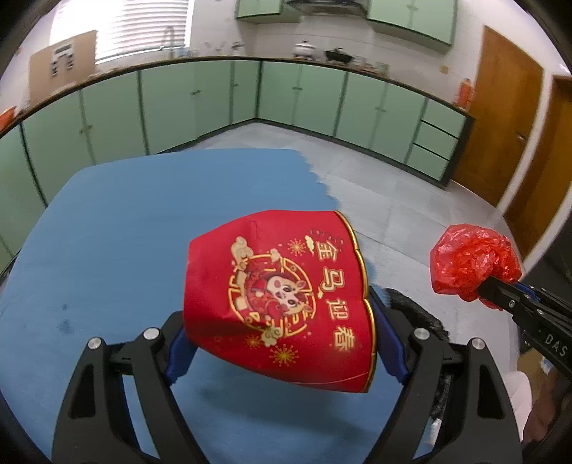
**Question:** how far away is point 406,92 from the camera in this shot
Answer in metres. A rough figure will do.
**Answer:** 1.35 metres

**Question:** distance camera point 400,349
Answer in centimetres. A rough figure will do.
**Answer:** 7 centimetres

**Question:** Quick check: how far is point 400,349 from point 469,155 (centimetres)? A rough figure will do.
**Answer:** 269 centimetres

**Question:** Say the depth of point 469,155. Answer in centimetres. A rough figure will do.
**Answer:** 168 centimetres

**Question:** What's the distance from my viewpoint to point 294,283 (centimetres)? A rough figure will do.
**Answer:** 9 centimetres

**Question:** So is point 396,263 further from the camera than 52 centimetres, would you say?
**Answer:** yep

